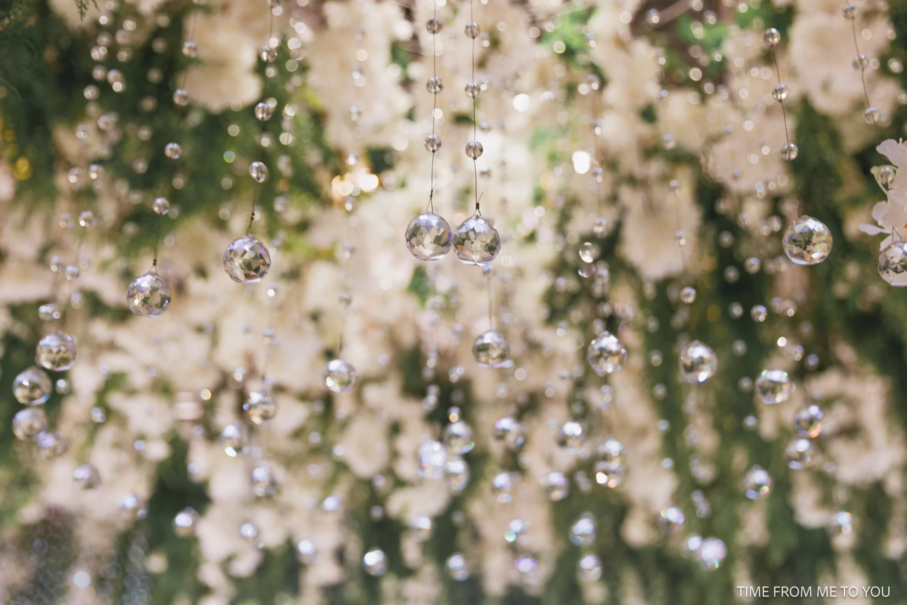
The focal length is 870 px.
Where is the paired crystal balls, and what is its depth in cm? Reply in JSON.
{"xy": [462, 240], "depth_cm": 56.3}
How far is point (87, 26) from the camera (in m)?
0.83
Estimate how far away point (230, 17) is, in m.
0.83
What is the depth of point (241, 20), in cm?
83.4
